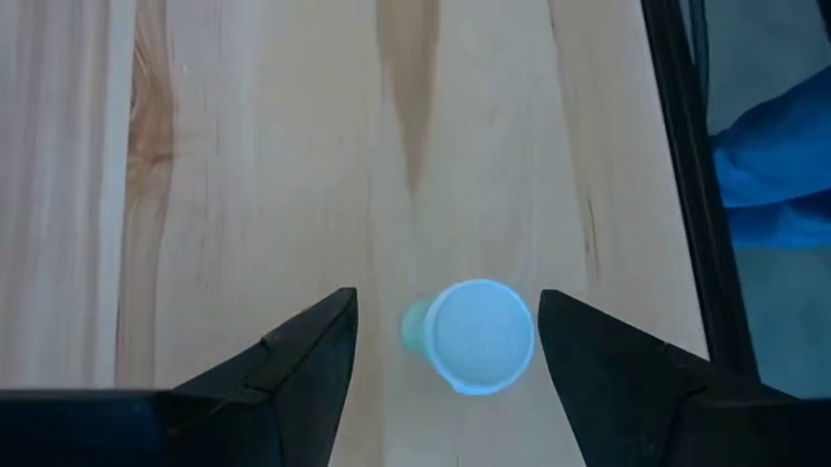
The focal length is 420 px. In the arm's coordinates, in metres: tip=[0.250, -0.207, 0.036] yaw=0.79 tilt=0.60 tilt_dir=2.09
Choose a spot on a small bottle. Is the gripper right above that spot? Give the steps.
Small bottle: pixel (479, 334)
Where the gripper would land: (457, 310)
Error right in the picture ≈ 0.001 m
Error up in the picture ≈ -0.006 m
Picture right, in the arm's axes = (cos(yaw), sin(yaw)) = (cos(0.79), sin(0.79)) = (0.704, 0.710)
Picture up, in the arm's axes = (-sin(yaw), cos(yaw)) = (-0.710, 0.704)
Move = error right * picture right + error up * picture up = 0.001 * (0.704, 0.710) + (-0.006) * (-0.710, 0.704) = (0.005, -0.004) m
Target = tip + move = (0.250, -0.207) + (0.005, -0.004) = (0.255, -0.211) m
Length of the move = sqrt(0.005^2 + (-0.004)^2) = 0.006 m
Lined up (within 0.02 m)? 0.006 < 0.02, so yes
